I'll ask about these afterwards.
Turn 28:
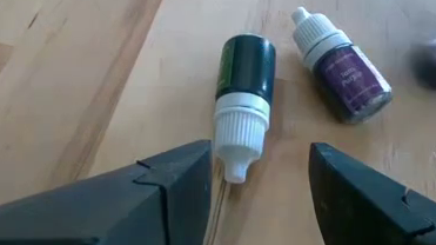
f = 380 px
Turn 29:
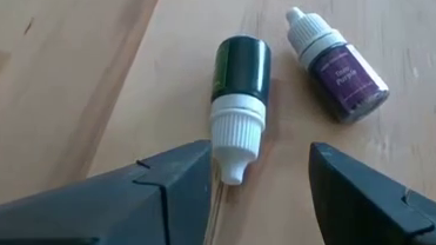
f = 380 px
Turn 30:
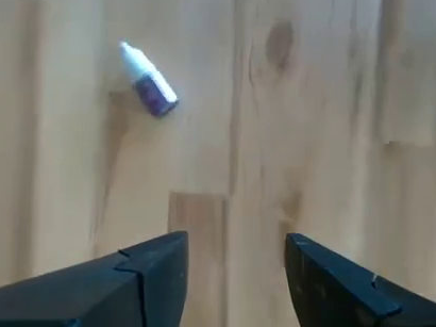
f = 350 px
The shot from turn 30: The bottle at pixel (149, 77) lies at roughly 22.4 cm from the camera.
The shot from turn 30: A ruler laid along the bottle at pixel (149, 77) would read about 5.2 cm.
